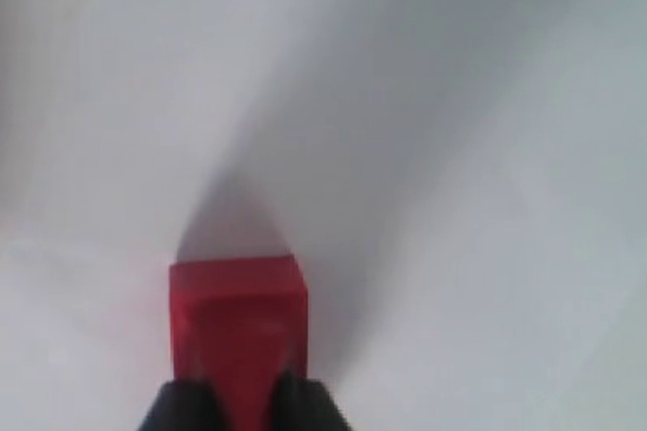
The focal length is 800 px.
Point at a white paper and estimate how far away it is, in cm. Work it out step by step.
Position in the image: (426, 81)
Endpoints: (35, 176), (594, 347)
Size in pixels = sqrt((594 - 35)^2 + (347 - 176)^2) = 585 px
Actual size: about 9.4 cm
Depth = focal length * actual size / size in pixels = 800 * 9.4 / 585 = 12.9 cm
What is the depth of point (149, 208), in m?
0.12
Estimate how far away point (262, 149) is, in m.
0.12
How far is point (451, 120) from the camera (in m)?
0.12
